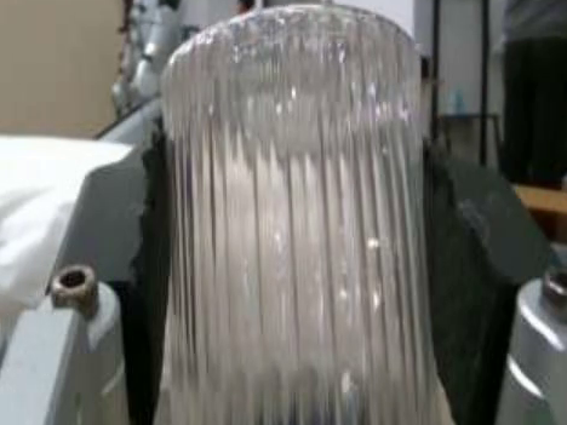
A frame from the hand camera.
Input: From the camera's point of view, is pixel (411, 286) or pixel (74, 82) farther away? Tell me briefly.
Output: Out of pixel (74, 82) and pixel (411, 286), the one further from the camera is pixel (74, 82).
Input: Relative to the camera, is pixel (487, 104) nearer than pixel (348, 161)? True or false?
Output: False
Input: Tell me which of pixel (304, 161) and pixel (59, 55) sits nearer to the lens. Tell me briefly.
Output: Of pixel (59, 55) and pixel (304, 161), the one nearer the lens is pixel (304, 161).
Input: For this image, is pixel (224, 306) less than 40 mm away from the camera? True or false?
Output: False
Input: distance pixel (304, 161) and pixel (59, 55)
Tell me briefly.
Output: The Euclidean distance from pixel (304, 161) to pixel (59, 55) measures 3775 mm.
